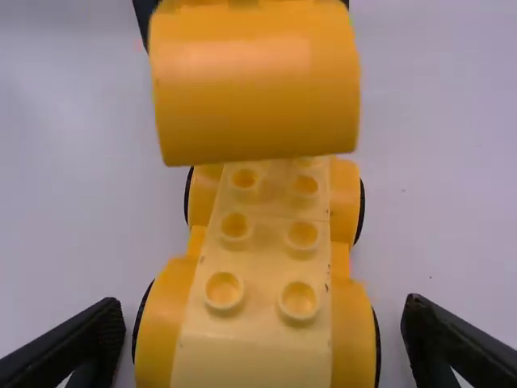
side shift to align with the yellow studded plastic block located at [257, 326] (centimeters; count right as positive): -0.1
